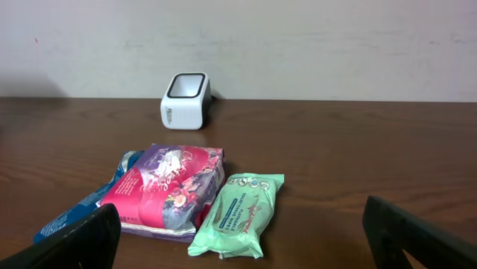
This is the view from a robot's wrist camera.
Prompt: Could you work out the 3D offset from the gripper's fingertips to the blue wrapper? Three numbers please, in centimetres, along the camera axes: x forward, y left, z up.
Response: (19.6, 18.5, -5.6)

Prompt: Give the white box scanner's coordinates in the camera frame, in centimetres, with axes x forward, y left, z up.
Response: (48.2, 9.6, 7.3)

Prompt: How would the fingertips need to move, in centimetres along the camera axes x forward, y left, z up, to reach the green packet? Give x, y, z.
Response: (16.7, -0.1, -5.8)

